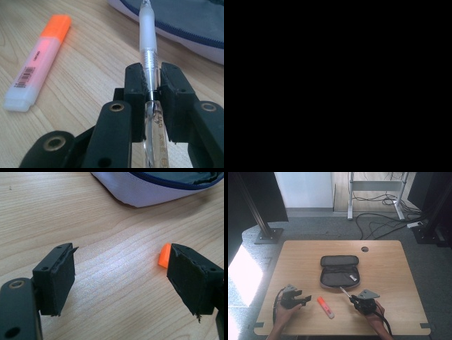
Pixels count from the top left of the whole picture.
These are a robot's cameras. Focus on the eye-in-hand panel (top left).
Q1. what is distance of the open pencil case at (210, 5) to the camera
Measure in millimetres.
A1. 235 millimetres

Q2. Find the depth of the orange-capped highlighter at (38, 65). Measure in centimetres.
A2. 17.4 centimetres

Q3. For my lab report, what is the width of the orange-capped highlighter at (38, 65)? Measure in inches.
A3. 1.0 inches

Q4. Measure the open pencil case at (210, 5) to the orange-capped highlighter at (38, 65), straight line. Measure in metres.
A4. 0.215 metres

